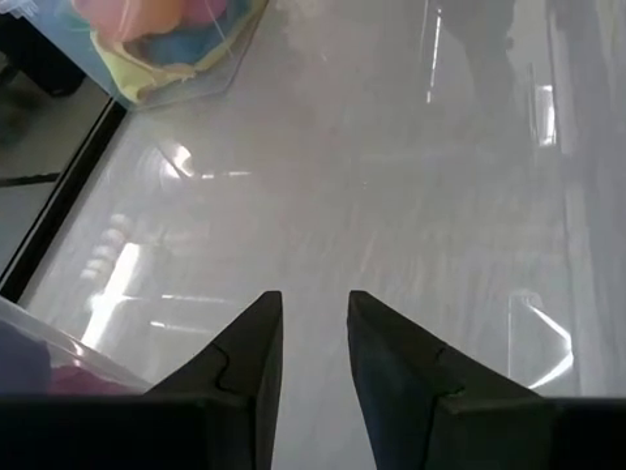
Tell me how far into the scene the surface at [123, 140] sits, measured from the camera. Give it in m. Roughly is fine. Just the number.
0.44
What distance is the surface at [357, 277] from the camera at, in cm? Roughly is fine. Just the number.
24
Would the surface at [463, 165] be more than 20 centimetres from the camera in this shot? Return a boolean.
true
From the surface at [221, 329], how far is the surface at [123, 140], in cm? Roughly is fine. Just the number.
29
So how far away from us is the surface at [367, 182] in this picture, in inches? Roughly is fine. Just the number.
11
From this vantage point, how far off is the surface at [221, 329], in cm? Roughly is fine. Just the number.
26
